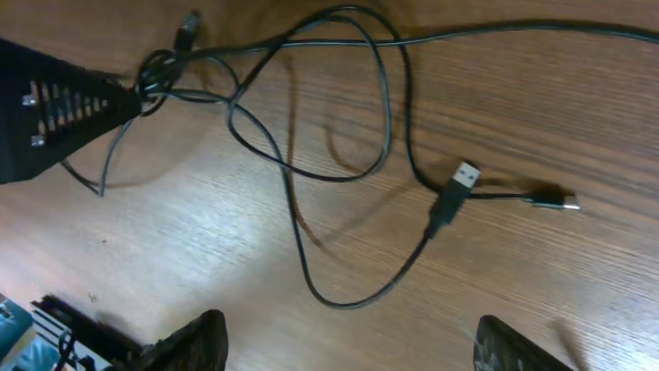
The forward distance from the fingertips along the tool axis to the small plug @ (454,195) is 0.129 m.
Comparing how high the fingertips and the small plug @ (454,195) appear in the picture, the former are lower.
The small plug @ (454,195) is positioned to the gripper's right.
